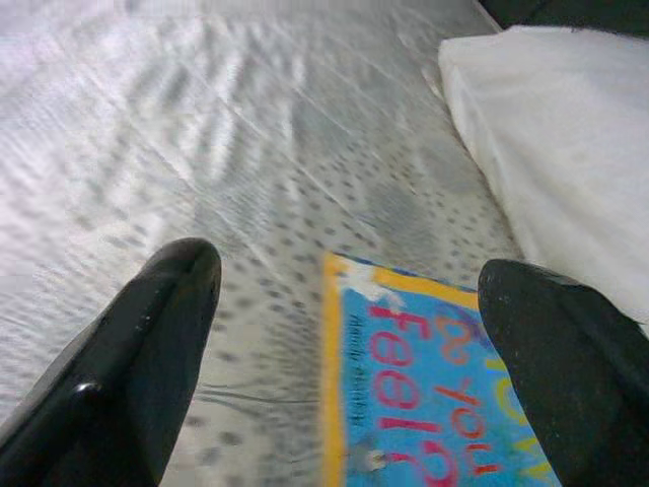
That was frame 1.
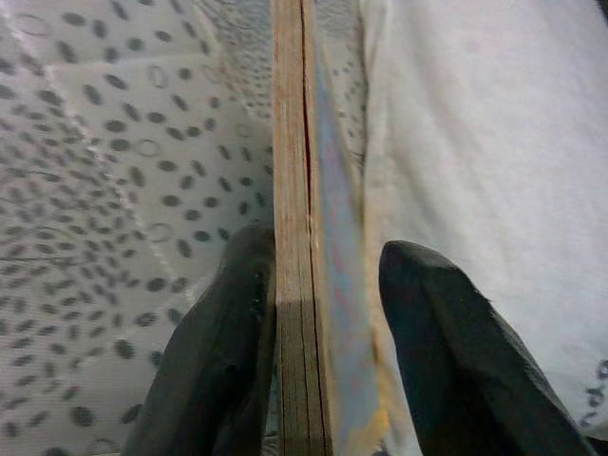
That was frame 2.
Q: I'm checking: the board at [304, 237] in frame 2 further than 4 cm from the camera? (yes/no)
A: yes
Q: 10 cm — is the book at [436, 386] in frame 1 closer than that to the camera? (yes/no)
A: no
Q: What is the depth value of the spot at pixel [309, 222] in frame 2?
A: 8.6 cm
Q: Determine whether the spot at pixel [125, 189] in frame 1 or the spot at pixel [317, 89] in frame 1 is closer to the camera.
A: the spot at pixel [125, 189] in frame 1
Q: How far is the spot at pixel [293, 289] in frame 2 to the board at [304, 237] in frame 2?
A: 1.2 cm
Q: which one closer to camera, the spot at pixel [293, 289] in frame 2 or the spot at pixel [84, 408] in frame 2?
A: the spot at pixel [293, 289] in frame 2
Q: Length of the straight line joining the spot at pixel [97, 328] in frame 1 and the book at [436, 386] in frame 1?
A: 21.9 cm
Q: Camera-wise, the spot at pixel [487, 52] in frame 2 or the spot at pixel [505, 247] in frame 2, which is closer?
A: the spot at pixel [505, 247] in frame 2
